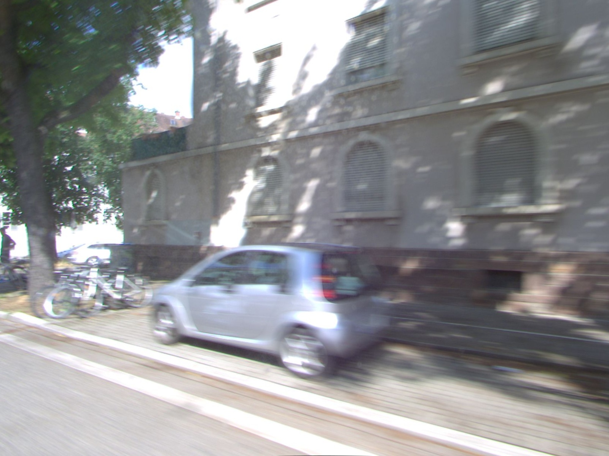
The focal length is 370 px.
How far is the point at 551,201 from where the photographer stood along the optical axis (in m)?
6.72

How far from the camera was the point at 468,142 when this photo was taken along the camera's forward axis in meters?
7.57

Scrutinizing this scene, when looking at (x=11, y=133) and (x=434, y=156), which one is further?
(x=11, y=133)

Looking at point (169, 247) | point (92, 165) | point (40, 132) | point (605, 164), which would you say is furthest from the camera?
point (92, 165)

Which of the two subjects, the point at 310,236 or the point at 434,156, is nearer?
the point at 434,156

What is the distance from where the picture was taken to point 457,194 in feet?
25.2

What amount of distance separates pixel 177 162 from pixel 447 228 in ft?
30.5

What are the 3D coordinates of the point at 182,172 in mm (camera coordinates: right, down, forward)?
(-4088, -1792, 12833)

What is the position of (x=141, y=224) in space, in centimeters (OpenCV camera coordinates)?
(-591, -13, 1393)

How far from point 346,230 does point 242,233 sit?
3511 mm

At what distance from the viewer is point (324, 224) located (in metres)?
9.58

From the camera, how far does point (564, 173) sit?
6633 mm

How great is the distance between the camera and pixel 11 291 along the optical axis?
10.8 metres

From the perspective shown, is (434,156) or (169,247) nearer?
(434,156)

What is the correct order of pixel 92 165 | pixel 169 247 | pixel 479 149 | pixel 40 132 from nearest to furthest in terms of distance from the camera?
pixel 479 149 < pixel 40 132 < pixel 169 247 < pixel 92 165

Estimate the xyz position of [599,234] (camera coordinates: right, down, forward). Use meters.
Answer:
(5.17, 0.11, 6.32)

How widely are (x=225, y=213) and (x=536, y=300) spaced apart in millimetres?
8508

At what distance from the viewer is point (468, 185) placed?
24.7 ft

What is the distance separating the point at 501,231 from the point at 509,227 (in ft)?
0.58

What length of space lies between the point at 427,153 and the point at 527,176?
2.01 meters

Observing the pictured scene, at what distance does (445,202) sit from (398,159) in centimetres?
145

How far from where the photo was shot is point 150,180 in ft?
46.0

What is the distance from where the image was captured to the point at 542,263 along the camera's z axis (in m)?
6.73
